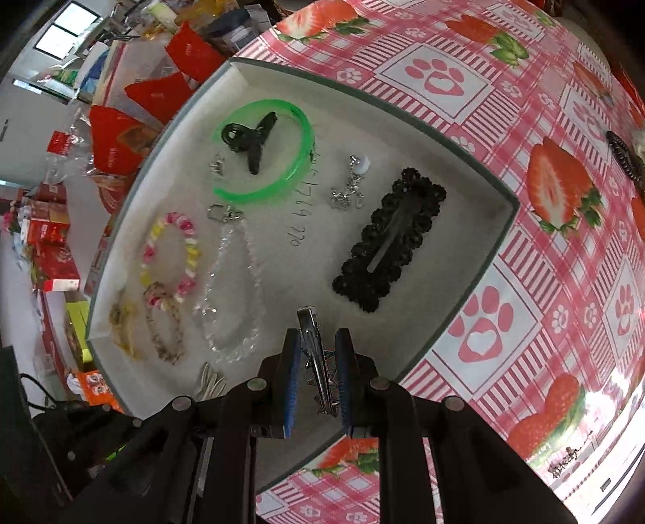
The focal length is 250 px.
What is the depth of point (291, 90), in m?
0.130
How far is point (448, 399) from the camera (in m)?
0.067
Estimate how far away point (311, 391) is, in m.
0.137
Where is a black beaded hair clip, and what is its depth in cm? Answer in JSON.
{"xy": [406, 211], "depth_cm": 12.3}
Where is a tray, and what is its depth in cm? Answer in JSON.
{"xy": [352, 122], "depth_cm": 12.8}
